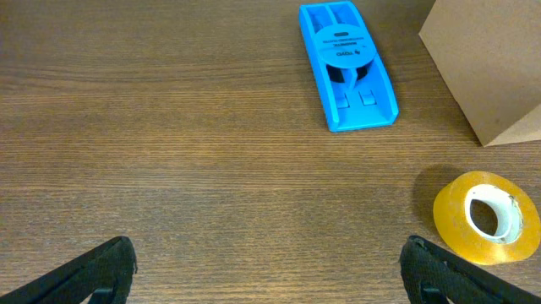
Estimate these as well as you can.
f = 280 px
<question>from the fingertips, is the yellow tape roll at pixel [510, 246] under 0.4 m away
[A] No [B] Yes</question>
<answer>B</answer>
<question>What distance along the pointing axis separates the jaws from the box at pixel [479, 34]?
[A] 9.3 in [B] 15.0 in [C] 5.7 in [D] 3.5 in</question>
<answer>C</answer>
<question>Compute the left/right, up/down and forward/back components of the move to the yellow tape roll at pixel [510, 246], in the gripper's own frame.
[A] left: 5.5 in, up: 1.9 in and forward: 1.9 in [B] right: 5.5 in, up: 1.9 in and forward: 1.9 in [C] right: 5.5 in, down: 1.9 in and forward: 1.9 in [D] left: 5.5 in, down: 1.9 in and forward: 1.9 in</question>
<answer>C</answer>
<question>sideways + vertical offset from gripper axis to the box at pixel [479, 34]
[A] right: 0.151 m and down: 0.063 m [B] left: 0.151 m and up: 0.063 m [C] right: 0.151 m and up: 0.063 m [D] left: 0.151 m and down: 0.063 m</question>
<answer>C</answer>
